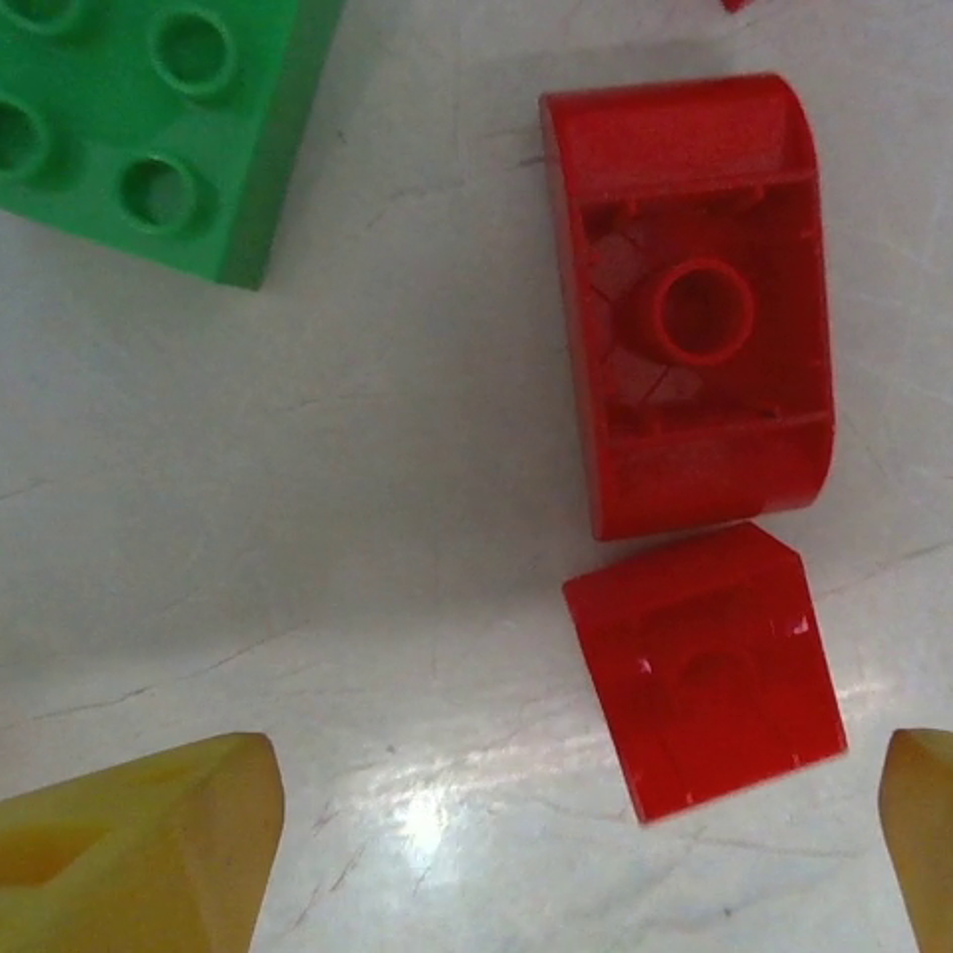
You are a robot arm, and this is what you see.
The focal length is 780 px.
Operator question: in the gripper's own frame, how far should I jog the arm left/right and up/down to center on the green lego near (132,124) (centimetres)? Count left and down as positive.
(5.2, -7.0)
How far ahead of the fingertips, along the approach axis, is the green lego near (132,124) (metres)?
0.030
